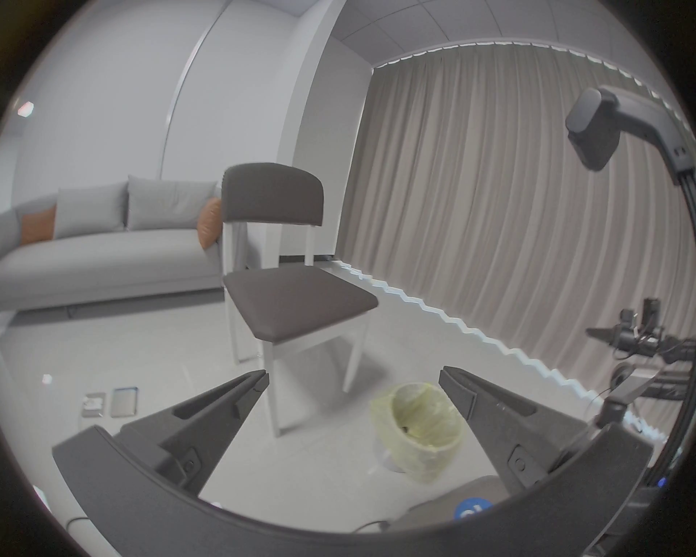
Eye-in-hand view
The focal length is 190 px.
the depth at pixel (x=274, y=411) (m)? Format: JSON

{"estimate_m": 0.43}

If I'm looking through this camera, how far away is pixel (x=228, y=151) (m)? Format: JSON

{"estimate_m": 1.32}

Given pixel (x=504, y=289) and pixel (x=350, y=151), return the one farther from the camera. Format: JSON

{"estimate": "pixel (x=350, y=151)"}

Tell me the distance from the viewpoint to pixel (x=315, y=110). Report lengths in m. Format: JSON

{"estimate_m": 1.67}

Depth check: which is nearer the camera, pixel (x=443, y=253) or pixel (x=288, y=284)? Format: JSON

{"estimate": "pixel (x=288, y=284)"}

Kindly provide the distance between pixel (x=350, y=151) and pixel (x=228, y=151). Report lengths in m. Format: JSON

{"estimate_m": 1.51}

